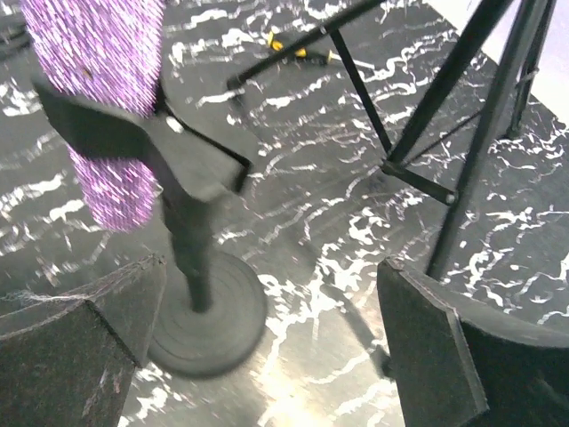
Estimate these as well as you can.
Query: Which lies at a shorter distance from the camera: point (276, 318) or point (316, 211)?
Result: point (276, 318)
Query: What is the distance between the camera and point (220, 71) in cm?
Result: 48.2
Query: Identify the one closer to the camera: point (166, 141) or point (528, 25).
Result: point (166, 141)
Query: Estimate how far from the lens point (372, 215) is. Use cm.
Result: 41.0
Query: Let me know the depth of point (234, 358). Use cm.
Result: 31.7
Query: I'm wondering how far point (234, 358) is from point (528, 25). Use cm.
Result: 31.0
